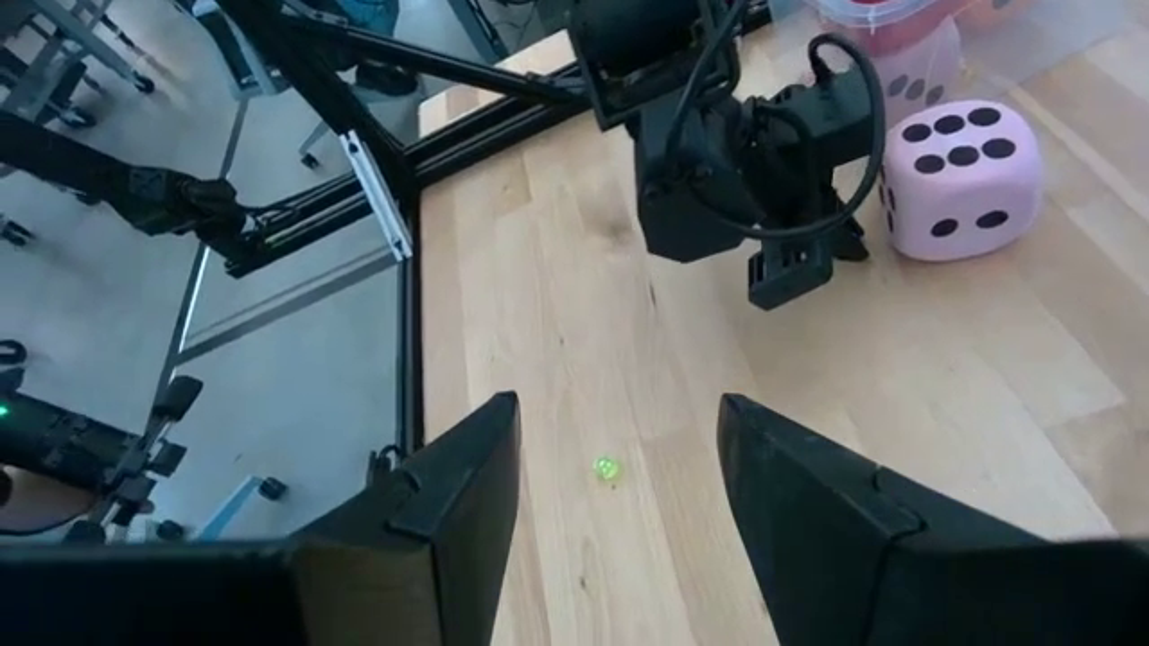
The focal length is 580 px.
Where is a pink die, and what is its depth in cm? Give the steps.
Position in the image: (959, 189)
Edge pixels: (945, 104), (976, 255)
Span in the image = √((976 - 945)² + (255 - 104)²) = 154 px
Physical span ≈ 10.4 cm
Depth = focal length · physical span / span in the image = 580 · 10.4 / 154 = 39.2 cm
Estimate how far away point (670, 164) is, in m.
0.305
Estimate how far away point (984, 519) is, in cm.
6.2
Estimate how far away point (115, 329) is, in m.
2.603
